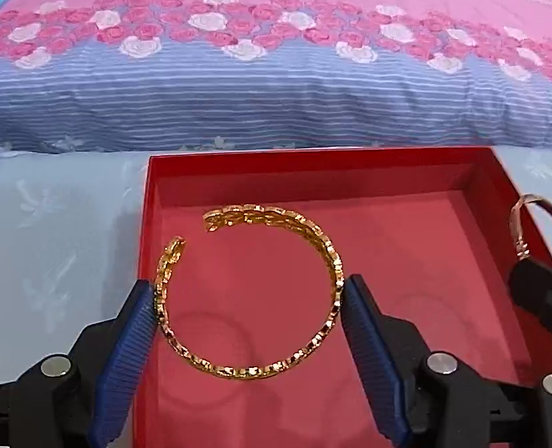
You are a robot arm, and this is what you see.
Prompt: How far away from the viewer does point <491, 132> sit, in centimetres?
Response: ~36.8 centimetres

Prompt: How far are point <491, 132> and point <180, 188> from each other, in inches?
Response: ~12.1 inches

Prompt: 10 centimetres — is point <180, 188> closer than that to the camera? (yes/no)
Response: No

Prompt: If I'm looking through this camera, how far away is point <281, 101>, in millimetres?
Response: ~332 millimetres

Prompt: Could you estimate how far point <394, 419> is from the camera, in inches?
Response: ~2.7 inches

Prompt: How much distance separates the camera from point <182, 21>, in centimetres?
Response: ~35.5 centimetres

